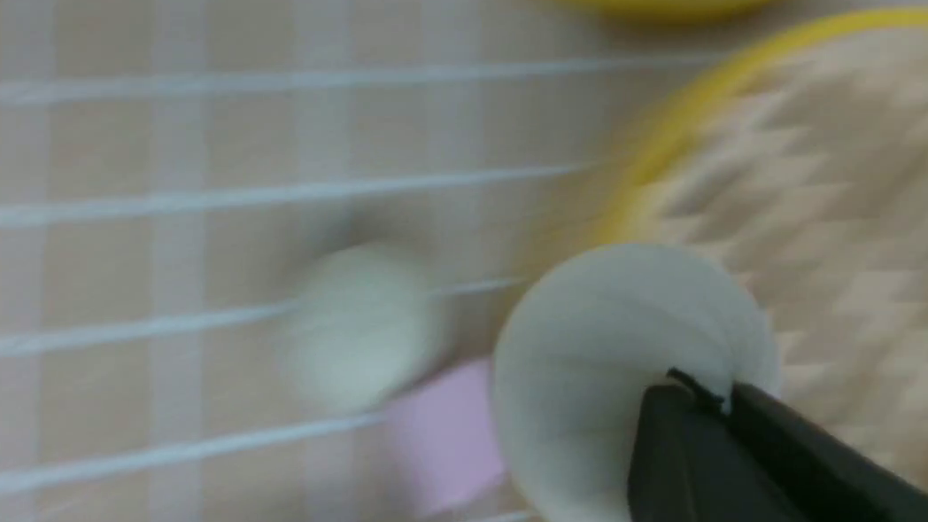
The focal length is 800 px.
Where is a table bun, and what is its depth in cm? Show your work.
Pixel: (362, 326)
Endpoints: (325, 256), (393, 392)
Apparent size = √((393 - 325)² + (392 - 256)²) = 152 px
True size ≈ 4.6 cm
Distance from the camera = focal length × true size / apparent size = 800 × 4.6 / 152 = 24.2 cm
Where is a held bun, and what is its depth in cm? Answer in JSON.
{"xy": [597, 353], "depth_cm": 11.9}
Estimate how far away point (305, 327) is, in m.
0.236
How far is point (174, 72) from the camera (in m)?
0.272
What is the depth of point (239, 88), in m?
0.276
